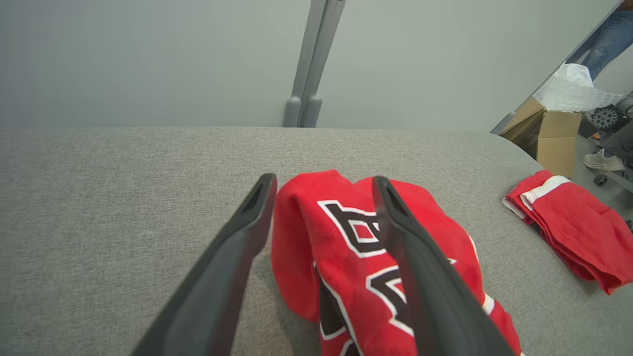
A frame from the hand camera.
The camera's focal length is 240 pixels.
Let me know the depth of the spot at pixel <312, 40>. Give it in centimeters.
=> about 47.1 cm
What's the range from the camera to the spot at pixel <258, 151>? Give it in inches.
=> about 10.4 in
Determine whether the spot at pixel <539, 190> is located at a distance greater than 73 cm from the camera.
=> no
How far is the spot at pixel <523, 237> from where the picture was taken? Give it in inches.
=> about 11.4 in
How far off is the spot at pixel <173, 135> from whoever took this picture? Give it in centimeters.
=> about 24.9 cm
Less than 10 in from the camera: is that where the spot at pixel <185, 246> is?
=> yes
